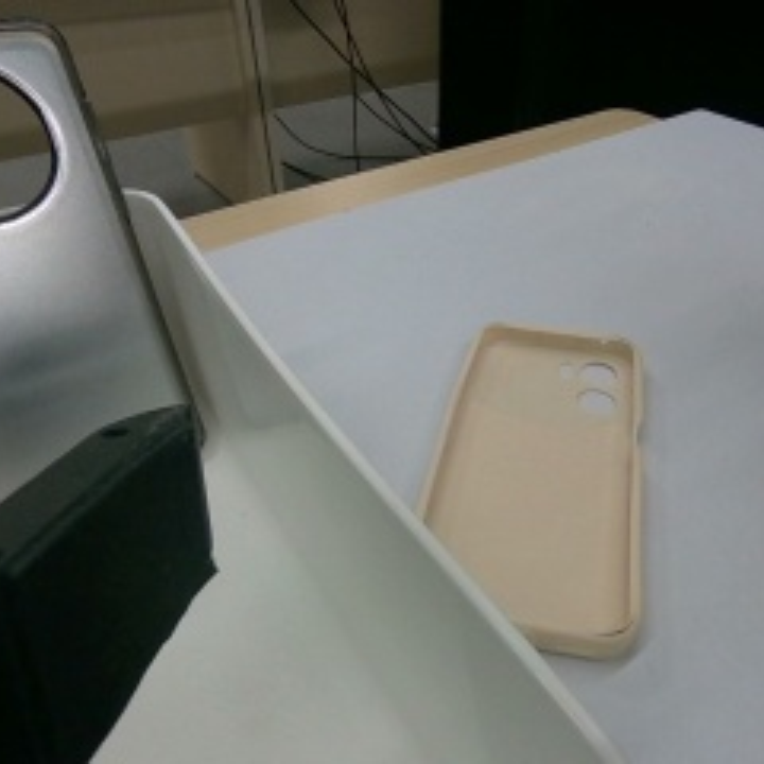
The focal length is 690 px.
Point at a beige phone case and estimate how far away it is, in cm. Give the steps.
Position in the image: (530, 507)
Edges: (425, 489), (638, 493)
Apparent size = √((638 - 425)² + (493 - 489)²) = 213 px
True size ≈ 8.7 cm
Depth = focal length · true size / apparent size = 690 · 8.7 / 213 = 28.2 cm
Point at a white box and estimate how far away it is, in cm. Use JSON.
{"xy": [342, 657], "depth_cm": 21.8}
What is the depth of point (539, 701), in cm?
12.2
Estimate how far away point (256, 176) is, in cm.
176.5
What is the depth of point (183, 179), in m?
2.091
